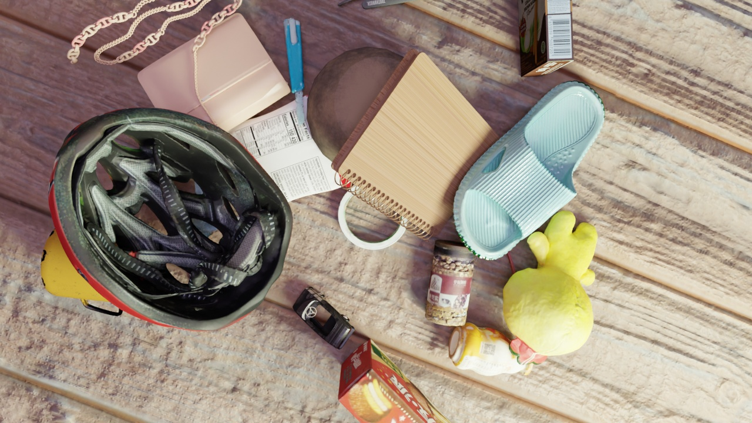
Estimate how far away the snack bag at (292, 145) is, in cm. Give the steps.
Edge pixels: (261, 115), (310, 195)
True size parallel to the image plane ≈ 12.3 cm
Size in pixels = √((310 − 261)² + (195 − 115)²) = 94 px
Focal length ≈ 540 px
Depth = focal length × true size ÷ size in pixels = 540 × 12.3 ÷ 94 = 70.7 cm
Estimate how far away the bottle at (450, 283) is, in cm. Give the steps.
Edge pixels: (456, 241), (444, 325)
True size parallel to the image plane ≈ 11.3 cm
Size in pixels = √((456 − 444)² + (325 − 241)²) = 85 px
Depth = focal length × true size ÷ size in pixels = 540 × 11.3 ÷ 85 = 71.8 cm
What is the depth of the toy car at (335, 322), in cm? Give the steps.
Edge pixels: (299, 294), (347, 340)
True size parallel to the image plane ≈ 8.8 cm
Size in pixels = √((347 − 299)² + (340 − 294)²) = 66 px
Depth = focal length × true size ÷ size in pixels = 540 × 8.8 ÷ 66 = 72.0 cm
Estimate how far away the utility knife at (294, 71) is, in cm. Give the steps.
Edge pixels: (291, 18), (302, 125)
True size parallel to the image plane ≈ 13.9 cm
Size in pixels = √((302 − 291)² + (125 − 18)²) = 108 px
Depth = focal length × true size ÷ size in pixels = 540 × 13.9 ÷ 108 = 69.5 cm
